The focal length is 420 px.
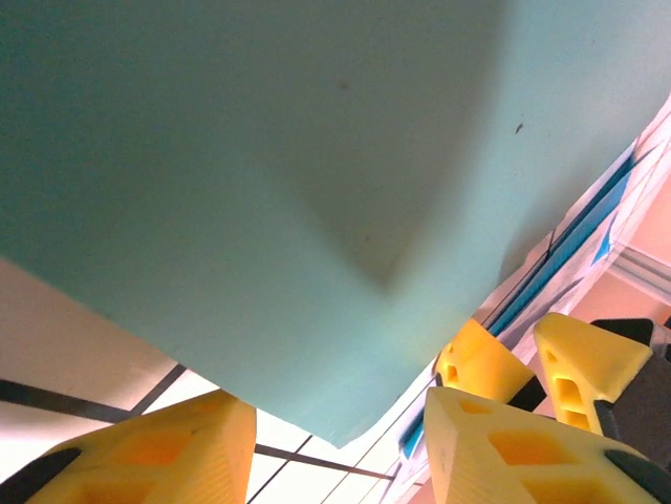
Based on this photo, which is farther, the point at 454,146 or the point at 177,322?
the point at 454,146

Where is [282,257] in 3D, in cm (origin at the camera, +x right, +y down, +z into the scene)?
(-1.2, 0.1, 9.4)

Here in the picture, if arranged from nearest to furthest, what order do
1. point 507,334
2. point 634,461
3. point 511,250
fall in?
point 634,461 < point 511,250 < point 507,334

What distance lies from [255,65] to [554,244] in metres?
0.282

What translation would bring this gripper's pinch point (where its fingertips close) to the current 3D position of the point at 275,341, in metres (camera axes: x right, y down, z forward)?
(-0.017, -0.011, 0.016)

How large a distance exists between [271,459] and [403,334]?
0.073 metres

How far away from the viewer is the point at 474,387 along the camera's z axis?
0.224m

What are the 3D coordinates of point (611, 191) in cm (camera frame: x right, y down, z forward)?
(21.5, -4.9, 31.7)

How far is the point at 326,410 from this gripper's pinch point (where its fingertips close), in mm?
71

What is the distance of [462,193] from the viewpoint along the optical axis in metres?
0.138

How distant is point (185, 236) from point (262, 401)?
0.066 metres

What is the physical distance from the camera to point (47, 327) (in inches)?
2.63

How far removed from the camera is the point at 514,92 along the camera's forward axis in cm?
12.4

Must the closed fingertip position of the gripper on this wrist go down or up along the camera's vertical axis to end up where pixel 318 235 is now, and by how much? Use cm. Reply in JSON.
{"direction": "up", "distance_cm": 3.9}

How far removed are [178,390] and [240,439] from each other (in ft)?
0.086

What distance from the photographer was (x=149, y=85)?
0.055m

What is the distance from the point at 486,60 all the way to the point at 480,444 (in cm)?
9.0

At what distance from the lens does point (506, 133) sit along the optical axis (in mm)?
136

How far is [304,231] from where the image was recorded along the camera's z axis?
0.309ft

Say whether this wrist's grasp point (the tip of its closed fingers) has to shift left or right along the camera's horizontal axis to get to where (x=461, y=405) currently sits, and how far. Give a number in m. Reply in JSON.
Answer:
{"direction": "right", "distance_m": 0.023}

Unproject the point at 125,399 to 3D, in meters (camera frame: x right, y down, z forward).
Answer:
(-0.045, 0.031, 0.089)

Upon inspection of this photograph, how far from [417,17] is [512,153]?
0.083 m

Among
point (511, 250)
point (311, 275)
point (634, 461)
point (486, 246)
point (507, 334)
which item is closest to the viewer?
point (634, 461)

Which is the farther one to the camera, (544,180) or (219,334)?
(544,180)

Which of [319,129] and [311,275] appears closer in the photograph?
[319,129]

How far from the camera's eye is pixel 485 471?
58mm

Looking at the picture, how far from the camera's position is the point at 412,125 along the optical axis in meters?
0.100
